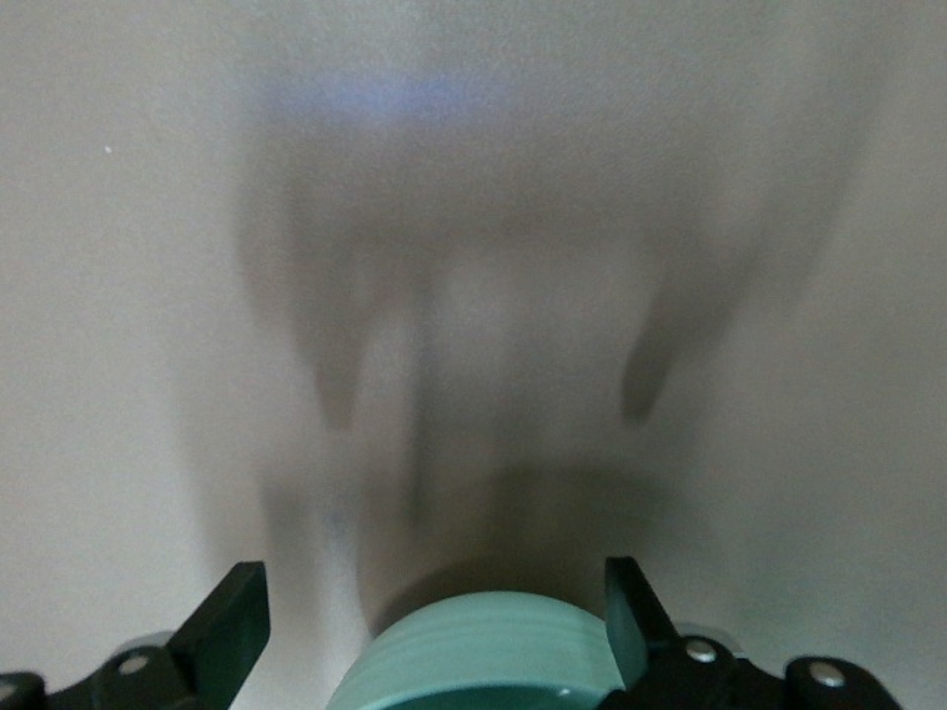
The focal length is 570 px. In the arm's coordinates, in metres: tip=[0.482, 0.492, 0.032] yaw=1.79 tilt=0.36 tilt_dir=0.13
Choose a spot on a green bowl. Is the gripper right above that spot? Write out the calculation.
Green bowl: at (489, 650)
Spot straight below the gripper: (446, 492)
Error right in the picture ≈ 0.015 m
Error up in the picture ≈ -0.017 m
Picture right, in the arm's axes = (cos(yaw), sin(yaw)) = (cos(1.79), sin(1.79)) = (-0.217, 0.976)
Picture up, in the arm's axes = (-sin(yaw), cos(yaw)) = (-0.976, -0.217)
Move = error right · picture right + error up · picture up = 0.015 · (-0.217, 0.976) + (-0.017) · (-0.976, -0.217) = (0.013, 0.018) m
Target = tip + move = (0.482, 0.492) + (0.013, 0.018) = (0.495, 0.510) m
Length of the move = √(0.013² + 0.018²) = 0.022 m
Lined up (within 0.02 m)? 0.022 ≥ 0.02, so no
